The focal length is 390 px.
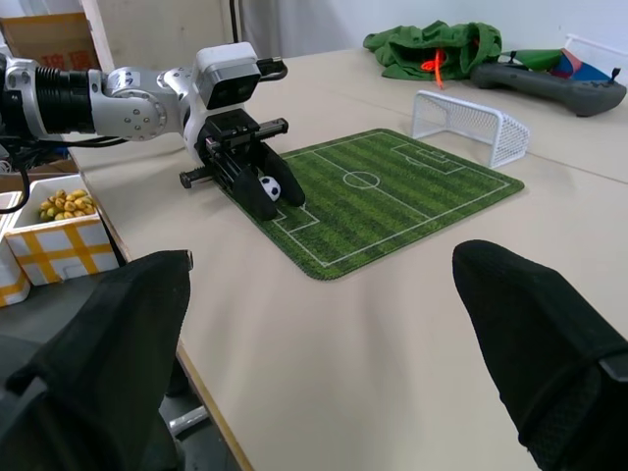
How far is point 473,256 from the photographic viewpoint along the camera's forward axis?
0.298 feet

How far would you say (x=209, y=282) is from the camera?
10.03 inches

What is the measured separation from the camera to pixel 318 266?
262 millimetres

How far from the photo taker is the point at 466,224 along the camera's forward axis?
0.994ft

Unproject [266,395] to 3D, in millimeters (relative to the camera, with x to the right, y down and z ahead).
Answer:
(-20, 79, 185)

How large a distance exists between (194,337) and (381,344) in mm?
103

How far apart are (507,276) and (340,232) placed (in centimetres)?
21.9

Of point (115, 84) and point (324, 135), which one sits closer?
point (115, 84)

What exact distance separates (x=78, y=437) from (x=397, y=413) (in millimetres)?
149

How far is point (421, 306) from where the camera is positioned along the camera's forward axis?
231 mm

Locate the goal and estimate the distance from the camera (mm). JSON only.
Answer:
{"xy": [470, 125], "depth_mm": 427}

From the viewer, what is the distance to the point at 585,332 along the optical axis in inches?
2.42

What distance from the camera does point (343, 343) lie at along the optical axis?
0.210 meters

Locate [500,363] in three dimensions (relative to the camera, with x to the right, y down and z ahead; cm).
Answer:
(4.1, 2.8, 8.2)

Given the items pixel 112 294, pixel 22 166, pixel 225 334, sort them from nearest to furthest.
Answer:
pixel 112 294 < pixel 225 334 < pixel 22 166

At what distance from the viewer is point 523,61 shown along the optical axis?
0.636m

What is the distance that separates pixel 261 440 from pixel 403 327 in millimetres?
97

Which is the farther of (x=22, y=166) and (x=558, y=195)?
(x=22, y=166)
